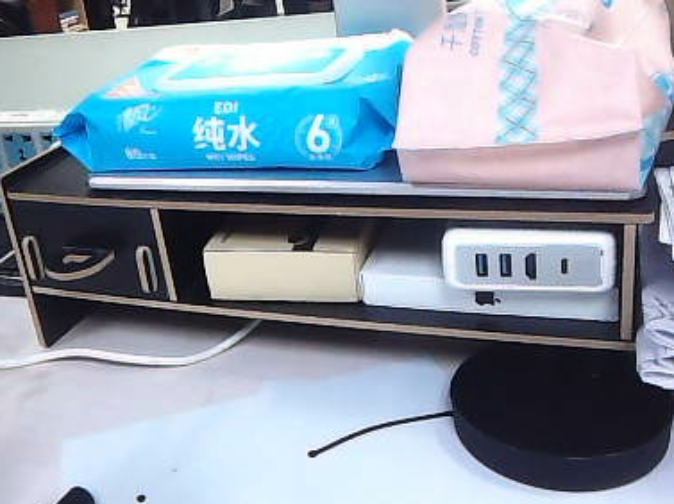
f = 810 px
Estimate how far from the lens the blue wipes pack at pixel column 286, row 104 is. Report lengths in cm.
42 cm.

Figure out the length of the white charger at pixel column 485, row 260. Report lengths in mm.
78 mm.

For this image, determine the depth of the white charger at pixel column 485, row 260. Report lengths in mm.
394 mm.

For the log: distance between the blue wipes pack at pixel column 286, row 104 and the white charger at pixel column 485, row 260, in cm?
13 cm.

